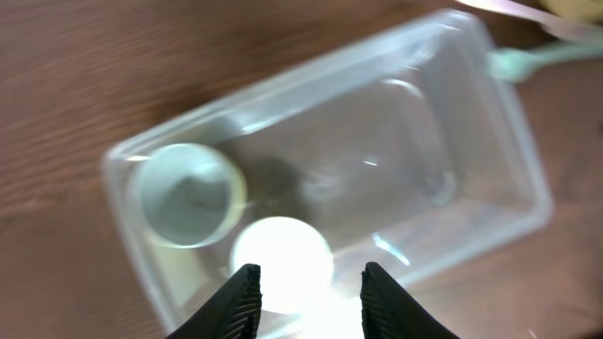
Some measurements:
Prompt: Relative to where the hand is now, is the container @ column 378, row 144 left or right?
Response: The container? right.

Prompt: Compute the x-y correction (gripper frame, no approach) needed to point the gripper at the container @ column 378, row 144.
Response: Move the gripper 82 mm to the right and 51 mm down.

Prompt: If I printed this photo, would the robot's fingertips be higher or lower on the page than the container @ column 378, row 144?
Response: The robot's fingertips are lower in the photo.

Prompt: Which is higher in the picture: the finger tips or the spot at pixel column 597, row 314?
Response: In the picture, the finger tips appear higher than the spot at pixel column 597, row 314.

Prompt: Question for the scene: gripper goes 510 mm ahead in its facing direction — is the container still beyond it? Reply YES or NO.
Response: NO.

